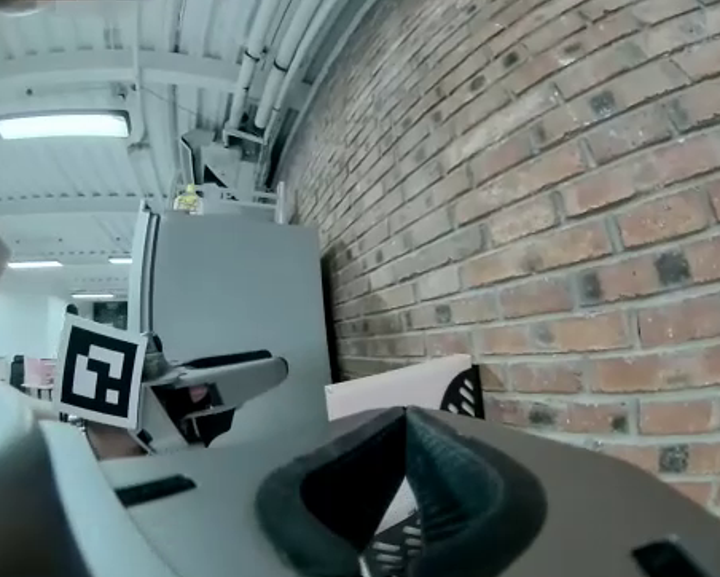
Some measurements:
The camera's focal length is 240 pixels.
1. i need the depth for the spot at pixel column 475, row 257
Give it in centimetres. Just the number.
37.1
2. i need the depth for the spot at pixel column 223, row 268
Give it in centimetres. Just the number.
64.2
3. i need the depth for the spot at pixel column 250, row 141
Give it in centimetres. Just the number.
159.7
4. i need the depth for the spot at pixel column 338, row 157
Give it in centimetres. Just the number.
85.3
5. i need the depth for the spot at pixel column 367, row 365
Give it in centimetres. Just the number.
67.9
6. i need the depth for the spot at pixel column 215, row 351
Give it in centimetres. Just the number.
59.4
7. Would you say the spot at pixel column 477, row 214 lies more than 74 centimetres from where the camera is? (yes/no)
no
